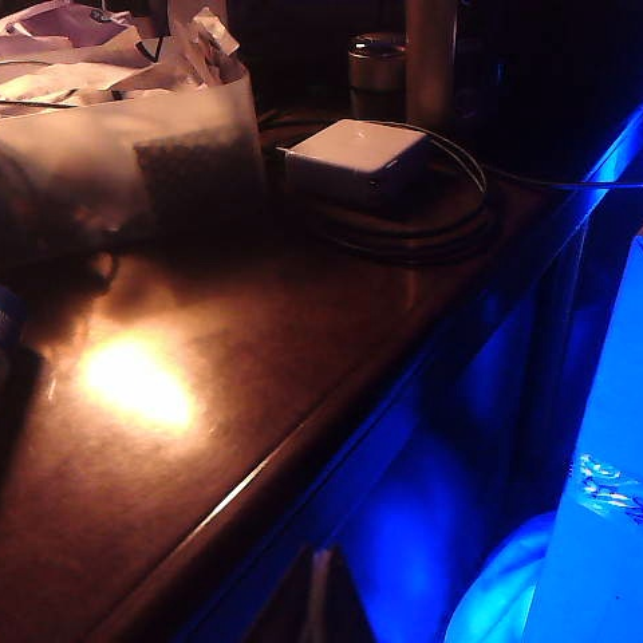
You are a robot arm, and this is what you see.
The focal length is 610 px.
Relative to my fingers, the box located at (102, 156) is on my left.
Looking through the camera, the box located at (102, 156) is about 35.1cm away.
